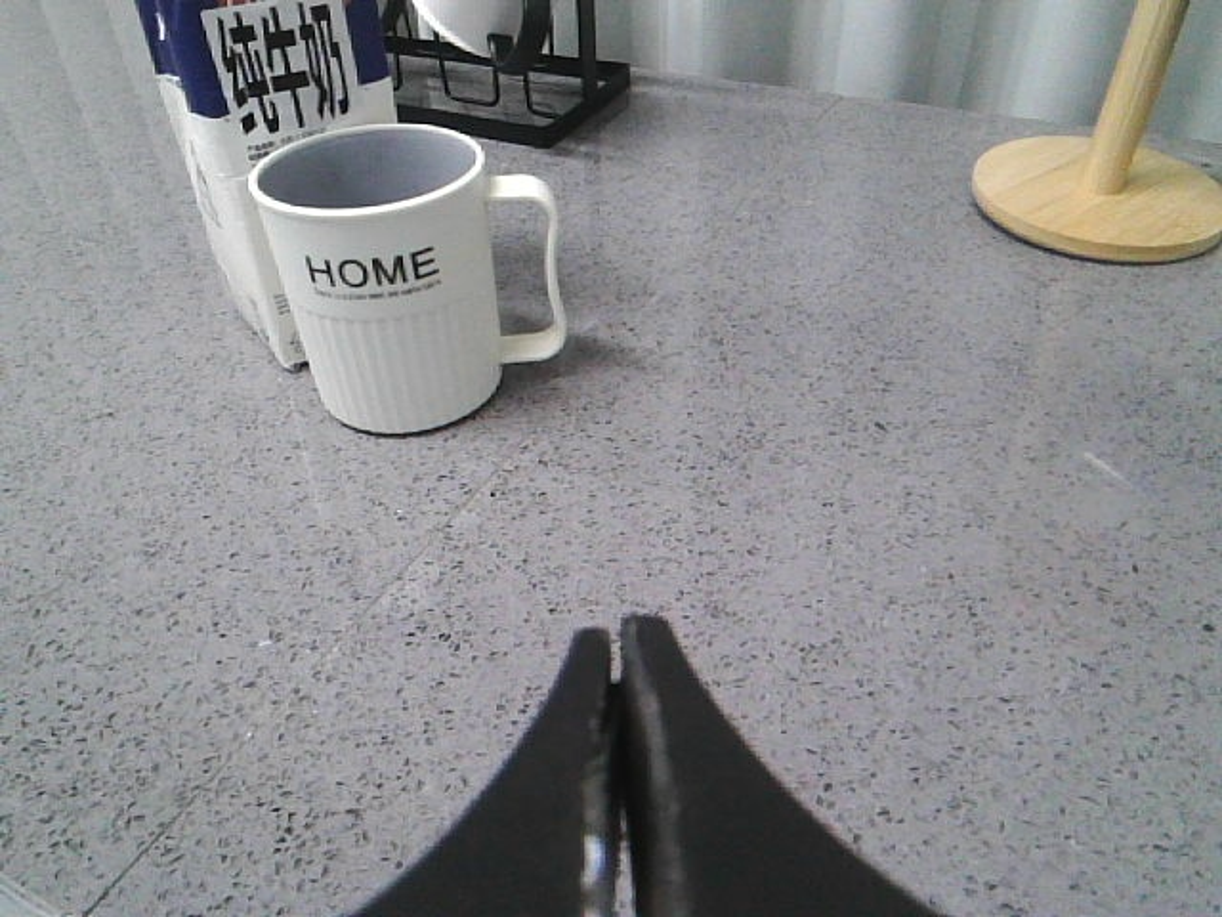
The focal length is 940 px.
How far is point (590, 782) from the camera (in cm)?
8.0
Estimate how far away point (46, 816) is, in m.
0.245
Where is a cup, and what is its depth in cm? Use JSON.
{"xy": [384, 277], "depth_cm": 31.7}
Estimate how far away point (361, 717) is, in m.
0.269
